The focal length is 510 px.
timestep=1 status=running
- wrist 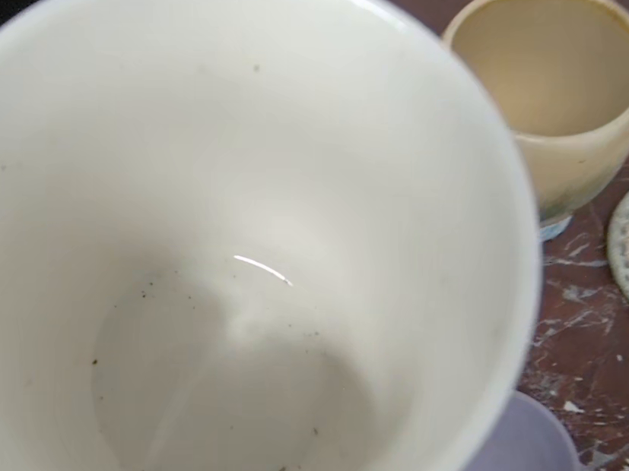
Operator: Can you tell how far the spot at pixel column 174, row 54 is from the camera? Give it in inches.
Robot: 3.6 inches.
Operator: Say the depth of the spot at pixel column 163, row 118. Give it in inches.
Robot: 3.8 inches.
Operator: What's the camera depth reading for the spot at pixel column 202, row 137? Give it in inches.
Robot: 4.0 inches.
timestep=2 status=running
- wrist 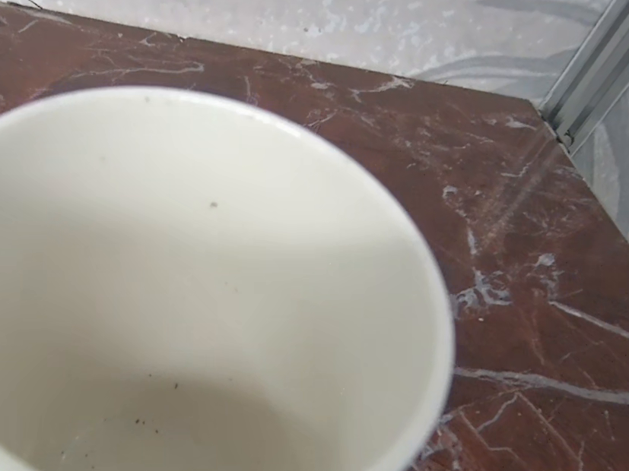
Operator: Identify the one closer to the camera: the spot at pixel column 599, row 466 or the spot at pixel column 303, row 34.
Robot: The spot at pixel column 599, row 466.
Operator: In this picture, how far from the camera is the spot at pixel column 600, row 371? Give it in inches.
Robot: 10.6 inches.
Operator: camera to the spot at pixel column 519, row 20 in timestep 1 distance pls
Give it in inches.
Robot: 11.9 inches.
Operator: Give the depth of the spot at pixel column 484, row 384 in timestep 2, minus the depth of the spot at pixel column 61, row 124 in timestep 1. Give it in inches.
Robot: 6.0 inches.
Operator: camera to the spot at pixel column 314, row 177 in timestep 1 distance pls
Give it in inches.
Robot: 4.1 inches.
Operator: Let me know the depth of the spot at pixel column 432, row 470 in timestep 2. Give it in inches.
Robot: 7.8 inches.
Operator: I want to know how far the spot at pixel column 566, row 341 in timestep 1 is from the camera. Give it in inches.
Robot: 12.1 inches.
